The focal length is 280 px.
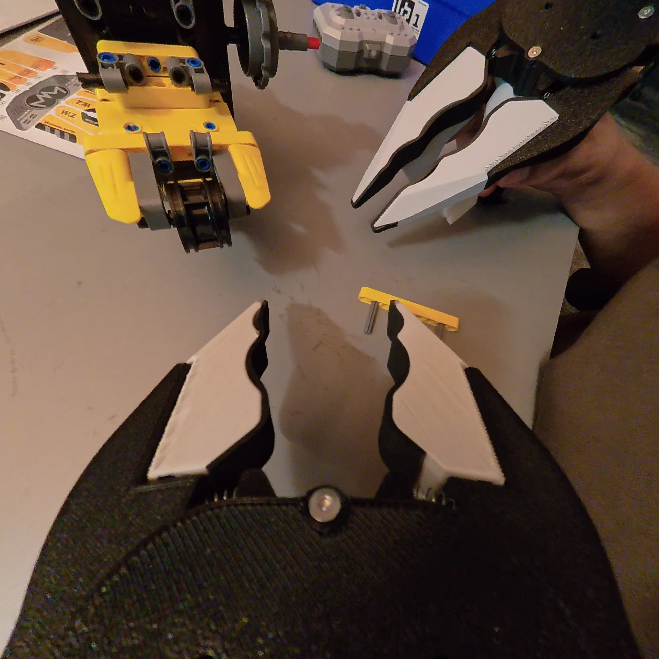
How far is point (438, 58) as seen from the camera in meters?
0.161

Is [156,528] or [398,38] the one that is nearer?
[156,528]

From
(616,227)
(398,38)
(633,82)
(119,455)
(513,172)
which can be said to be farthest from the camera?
(398,38)

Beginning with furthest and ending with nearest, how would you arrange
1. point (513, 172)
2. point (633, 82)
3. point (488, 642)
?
point (513, 172) > point (633, 82) > point (488, 642)

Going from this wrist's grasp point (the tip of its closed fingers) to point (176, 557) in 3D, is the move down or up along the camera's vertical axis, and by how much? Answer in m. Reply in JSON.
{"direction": "down", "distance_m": 0.052}

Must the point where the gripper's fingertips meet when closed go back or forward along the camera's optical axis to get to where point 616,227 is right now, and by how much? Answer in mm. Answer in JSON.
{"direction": "forward", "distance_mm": 88}

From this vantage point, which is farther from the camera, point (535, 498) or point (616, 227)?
point (616, 227)

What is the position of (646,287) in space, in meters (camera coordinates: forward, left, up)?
(0.186, -0.213, 0.028)

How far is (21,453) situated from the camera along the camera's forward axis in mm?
127

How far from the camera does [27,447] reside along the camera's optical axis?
12.9 centimetres

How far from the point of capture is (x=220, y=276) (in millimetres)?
180

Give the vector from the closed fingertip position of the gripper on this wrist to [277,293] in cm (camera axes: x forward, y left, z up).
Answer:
(3.0, 3.4, 1.0)

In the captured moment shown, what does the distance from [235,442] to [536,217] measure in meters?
0.318

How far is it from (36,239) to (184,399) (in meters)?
0.181

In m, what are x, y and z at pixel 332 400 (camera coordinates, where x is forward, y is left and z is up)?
(0.162, -0.002, -0.042)

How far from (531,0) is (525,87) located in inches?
1.47

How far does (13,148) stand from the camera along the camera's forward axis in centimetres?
19.1

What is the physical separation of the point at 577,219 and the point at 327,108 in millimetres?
259

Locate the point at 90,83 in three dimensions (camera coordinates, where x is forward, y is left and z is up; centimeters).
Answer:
(10.8, 9.3, 9.6)

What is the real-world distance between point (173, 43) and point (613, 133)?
0.265 meters

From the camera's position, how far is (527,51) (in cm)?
14.3

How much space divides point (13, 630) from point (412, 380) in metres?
0.171

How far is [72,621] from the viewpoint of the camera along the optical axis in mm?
42

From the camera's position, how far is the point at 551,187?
21.9 cm

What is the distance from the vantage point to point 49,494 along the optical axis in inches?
4.86

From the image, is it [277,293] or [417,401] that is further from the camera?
[277,293]

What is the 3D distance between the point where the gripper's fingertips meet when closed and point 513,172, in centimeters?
15.5
